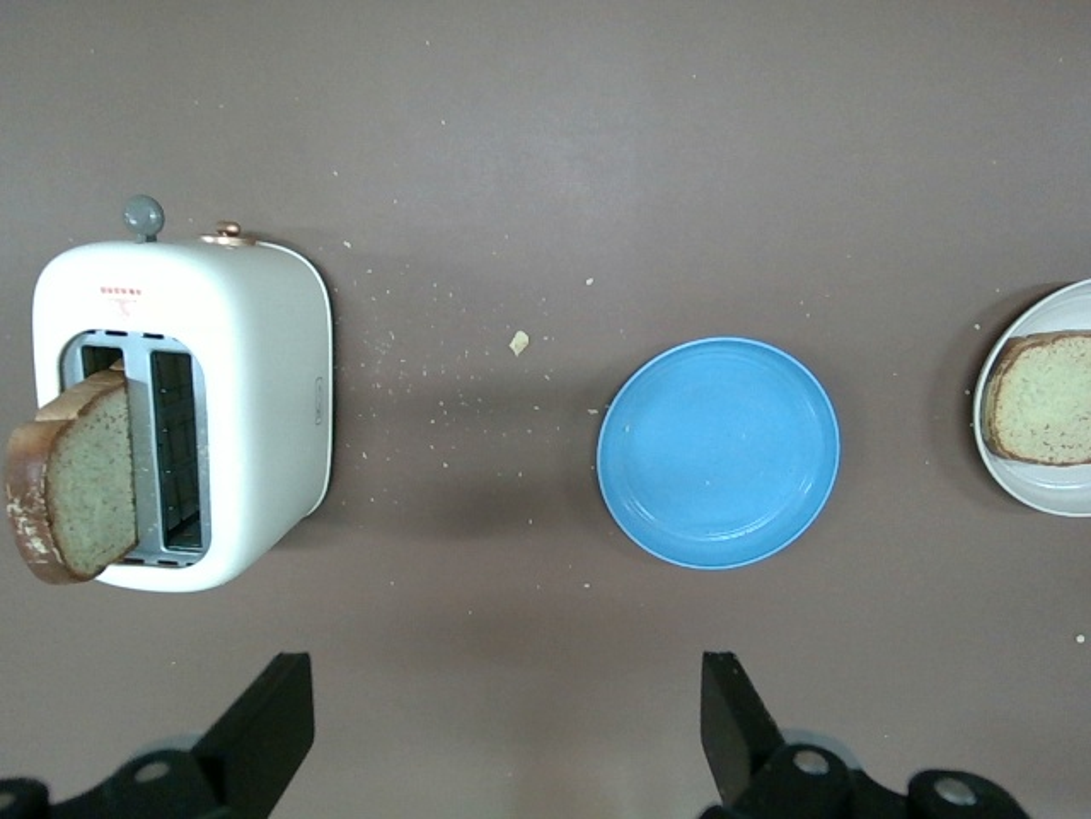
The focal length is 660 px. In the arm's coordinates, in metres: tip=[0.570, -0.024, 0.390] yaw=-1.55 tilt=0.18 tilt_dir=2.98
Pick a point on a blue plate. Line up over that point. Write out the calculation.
Blue plate: pixel (718, 439)
Spot straight below the gripper: (554, 368)
Gap right in the image ≈ 0.137 m
Gap up in the image ≈ -0.062 m
Image right, in the arm's axes = (cos(yaw), sin(yaw)) = (cos(-1.55), sin(-1.55)) = (0.021, -1.000)
Image up, in the arm's axes = (-sin(yaw), cos(yaw)) = (1.000, 0.021)
Move = gap right × image right + gap up × image up = 0.137 × (0.021, -1.000) + (-0.062) × (1.000, 0.021) = (-0.059, -0.138) m
Target = tip + move = (0.570, -0.024) + (-0.059, -0.138) = (0.511, -0.162) m
Length of the move = √((-0.059)² + (-0.138)²) = 0.150 m
Lined up before moving (within 0.02 m)? 0.150 ≥ 0.02, so no
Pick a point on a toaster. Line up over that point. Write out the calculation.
Toaster: pixel (217, 325)
Spot straight below the gripper: (554, 368)
Gap right in the image ≈ -0.193 m
Gap up in the image ≈ 0.058 m
Image right, in the arm's axes = (cos(yaw), sin(yaw)) = (cos(-1.55), sin(-1.55)) = (0.021, -1.000)
Image up, in the arm's axes = (-sin(yaw), cos(yaw)) = (1.000, 0.021)
Move = gap right × image right + gap up × image up = -0.193 × (0.021, -1.000) + 0.058 × (1.000, 0.021) = (0.054, 0.194) m
Target = tip + move = (0.570, -0.024) + (0.054, 0.194) = (0.624, 0.170) m
Length of the move = √(0.054² + 0.194²) = 0.201 m
Lined up before moving (within 0.02 m)? 0.201 ≥ 0.02, so no
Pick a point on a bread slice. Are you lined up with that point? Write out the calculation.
Bread slice: pixel (70, 459)
Spot straight below the gripper: (554, 368)
Gap right in the image ≈ -0.253 m
Gap up in the image ≈ -0.007 m
Image right, in the arm's axes = (cos(yaw), sin(yaw)) = (cos(-1.55), sin(-1.55)) = (0.021, -1.000)
Image up, in the arm's axes = (-sin(yaw), cos(yaw)) = (1.000, 0.021)
Move = gap right × image right + gap up × image up = -0.253 × (0.021, -1.000) + (-0.007) × (1.000, 0.021) = (-0.012, 0.253) m
Target = tip + move = (0.570, -0.024) + (-0.012, 0.253) = (0.558, 0.229) m
Length of the move = √((-0.012)² + 0.253²) = 0.253 m
Lined up (within 0.02 m)? 0.253 ≥ 0.02, so no
